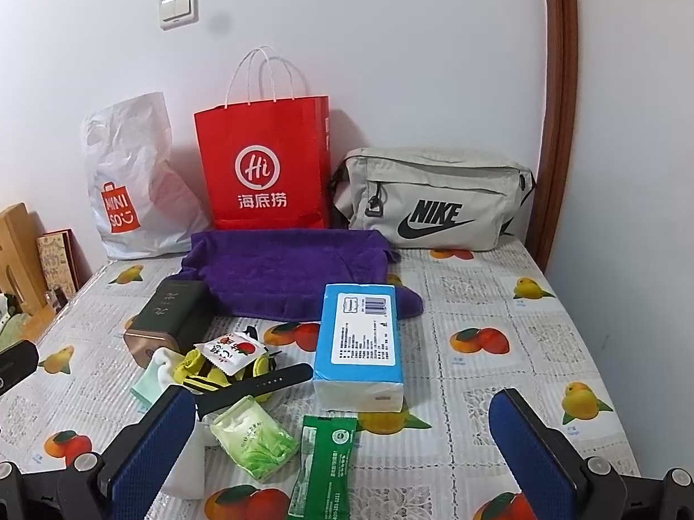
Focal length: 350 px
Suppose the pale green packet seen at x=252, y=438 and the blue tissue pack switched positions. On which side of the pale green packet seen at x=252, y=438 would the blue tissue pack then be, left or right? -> left
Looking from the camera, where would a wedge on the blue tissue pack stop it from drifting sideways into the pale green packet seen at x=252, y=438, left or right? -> left
